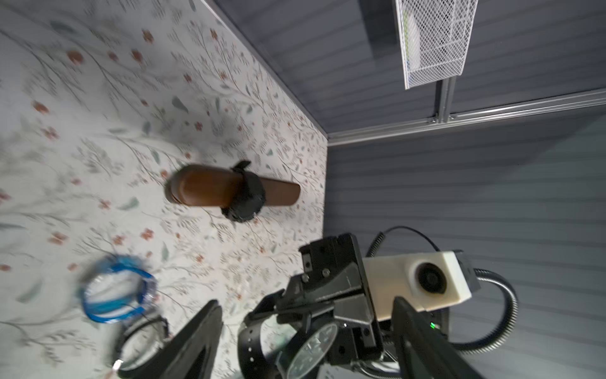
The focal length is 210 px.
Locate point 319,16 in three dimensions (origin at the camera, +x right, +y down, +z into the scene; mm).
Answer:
(37, -363, 475)

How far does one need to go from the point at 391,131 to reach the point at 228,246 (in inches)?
29.59

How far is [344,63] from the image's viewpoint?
0.597 metres

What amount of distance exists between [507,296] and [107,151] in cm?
45.2

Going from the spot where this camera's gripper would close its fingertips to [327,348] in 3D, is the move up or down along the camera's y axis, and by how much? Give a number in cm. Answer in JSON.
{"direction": "down", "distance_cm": 4.6}

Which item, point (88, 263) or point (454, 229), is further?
point (454, 229)

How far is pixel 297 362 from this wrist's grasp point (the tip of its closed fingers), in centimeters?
4.6

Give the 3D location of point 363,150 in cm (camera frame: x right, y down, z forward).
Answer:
(26.8, -15.8, 93.0)

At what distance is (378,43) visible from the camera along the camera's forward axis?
527 mm

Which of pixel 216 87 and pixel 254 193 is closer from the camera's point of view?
pixel 254 193

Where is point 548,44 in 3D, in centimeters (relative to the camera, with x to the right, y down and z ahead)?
(56.9, -31.5, 49.1)

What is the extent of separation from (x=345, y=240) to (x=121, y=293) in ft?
1.060

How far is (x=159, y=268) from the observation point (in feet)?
1.110

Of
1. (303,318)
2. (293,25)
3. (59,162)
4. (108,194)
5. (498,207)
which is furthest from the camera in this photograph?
(498,207)

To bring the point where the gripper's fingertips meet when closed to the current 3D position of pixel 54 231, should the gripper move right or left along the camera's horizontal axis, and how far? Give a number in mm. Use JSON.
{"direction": "left", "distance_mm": 285}

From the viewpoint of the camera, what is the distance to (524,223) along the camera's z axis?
2.080ft

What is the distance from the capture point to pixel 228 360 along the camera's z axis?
0.447m

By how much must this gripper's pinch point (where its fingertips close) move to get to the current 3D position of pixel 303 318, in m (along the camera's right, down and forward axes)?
(0.000, 0.024, 0.035)

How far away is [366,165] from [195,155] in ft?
2.288

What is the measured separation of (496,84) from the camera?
616 mm

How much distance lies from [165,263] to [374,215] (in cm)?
71.5

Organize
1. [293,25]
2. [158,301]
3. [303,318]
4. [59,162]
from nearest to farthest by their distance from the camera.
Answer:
[303,318]
[59,162]
[158,301]
[293,25]

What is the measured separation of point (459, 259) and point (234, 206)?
0.240 meters

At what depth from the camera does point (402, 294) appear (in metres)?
0.155

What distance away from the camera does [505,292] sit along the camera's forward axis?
15.9cm

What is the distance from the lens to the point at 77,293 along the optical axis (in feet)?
0.846

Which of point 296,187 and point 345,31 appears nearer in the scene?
point 296,187
